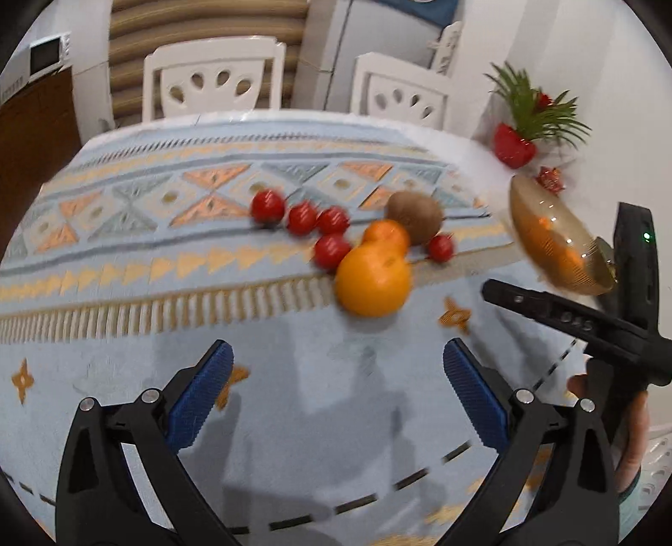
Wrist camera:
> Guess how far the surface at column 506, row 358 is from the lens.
approx. 198 millimeters
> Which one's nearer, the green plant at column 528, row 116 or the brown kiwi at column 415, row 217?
the brown kiwi
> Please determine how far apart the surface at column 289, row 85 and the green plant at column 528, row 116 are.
approx. 1415 millimeters
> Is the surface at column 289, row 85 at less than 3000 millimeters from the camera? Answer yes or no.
yes
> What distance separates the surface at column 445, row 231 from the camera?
approx. 294 millimeters
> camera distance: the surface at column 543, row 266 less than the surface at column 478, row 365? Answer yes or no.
no
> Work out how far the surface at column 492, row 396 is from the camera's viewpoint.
approx. 67 millimeters
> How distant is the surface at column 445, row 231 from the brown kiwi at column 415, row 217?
approx. 81 millimeters
